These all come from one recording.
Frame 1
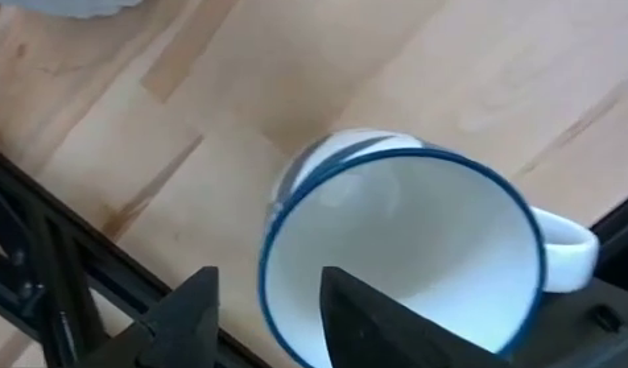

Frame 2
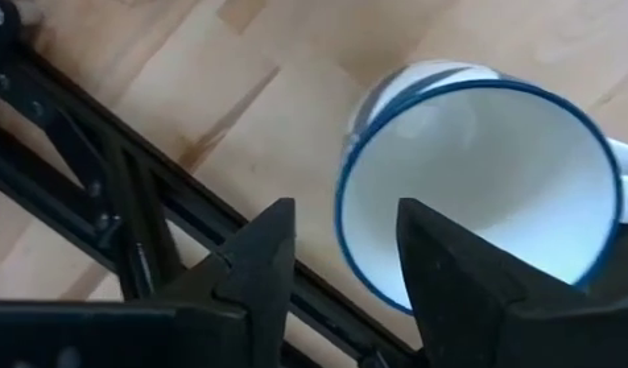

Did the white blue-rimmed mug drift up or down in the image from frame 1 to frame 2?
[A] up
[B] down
[A]
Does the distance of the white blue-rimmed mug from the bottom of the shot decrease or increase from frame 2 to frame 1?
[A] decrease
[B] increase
[A]
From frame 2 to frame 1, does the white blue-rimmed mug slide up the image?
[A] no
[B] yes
[A]
